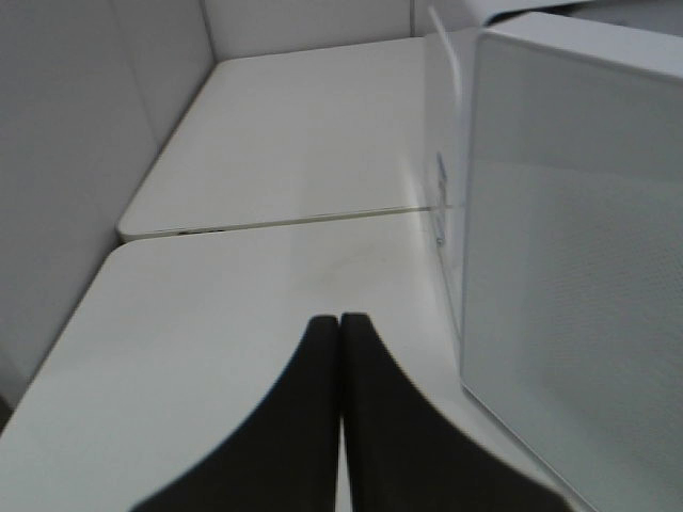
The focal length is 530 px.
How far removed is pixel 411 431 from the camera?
0.074 meters

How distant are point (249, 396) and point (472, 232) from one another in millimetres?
225

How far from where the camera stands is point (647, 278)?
0.678 ft

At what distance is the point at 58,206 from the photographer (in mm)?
528

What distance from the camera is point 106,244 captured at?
2.017 ft

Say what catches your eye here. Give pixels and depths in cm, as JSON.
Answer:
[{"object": "table", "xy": [267, 276], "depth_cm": 53.3}]

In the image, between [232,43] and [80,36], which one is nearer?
[80,36]

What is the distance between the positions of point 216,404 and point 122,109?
44.3cm

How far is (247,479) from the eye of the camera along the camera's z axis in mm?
63

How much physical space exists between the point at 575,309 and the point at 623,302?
1.11 inches

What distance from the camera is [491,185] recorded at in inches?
10.55

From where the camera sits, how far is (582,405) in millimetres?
269

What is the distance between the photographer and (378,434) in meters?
0.073

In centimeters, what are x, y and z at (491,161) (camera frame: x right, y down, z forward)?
(7.5, -3.5, 26.1)

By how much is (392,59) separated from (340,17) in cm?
16.3

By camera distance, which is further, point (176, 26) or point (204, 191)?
point (176, 26)

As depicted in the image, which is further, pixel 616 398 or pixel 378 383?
pixel 616 398

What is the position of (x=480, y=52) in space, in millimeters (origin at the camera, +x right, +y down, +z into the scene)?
(64, -81, 239)
